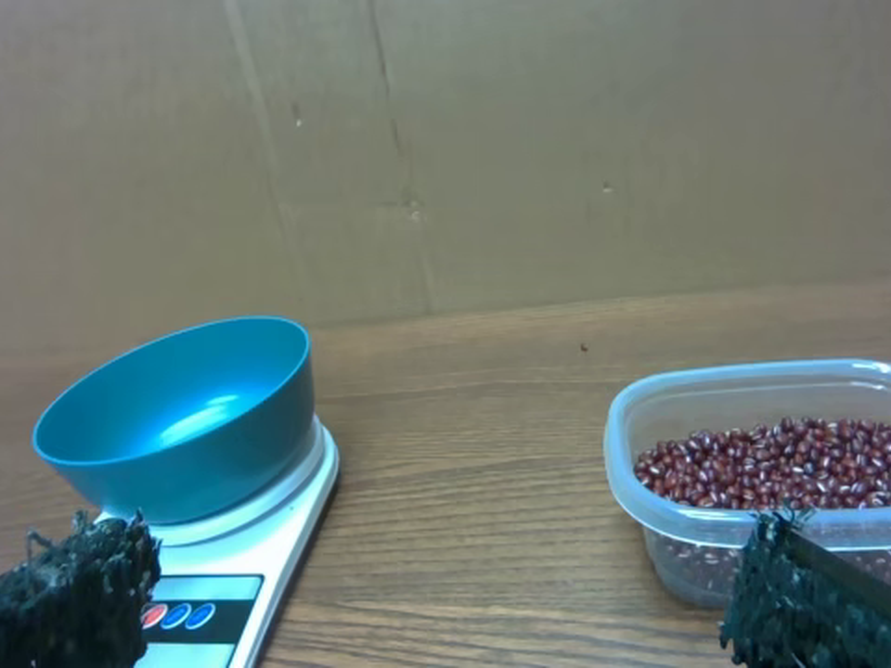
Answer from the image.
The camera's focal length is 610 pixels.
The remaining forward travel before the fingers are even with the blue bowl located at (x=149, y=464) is 0.177 metres.
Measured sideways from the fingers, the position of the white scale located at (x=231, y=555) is 0.126 metres left.
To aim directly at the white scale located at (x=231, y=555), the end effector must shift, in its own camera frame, down.
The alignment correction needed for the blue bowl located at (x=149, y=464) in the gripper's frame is 0.155 metres left and 0.118 metres down.
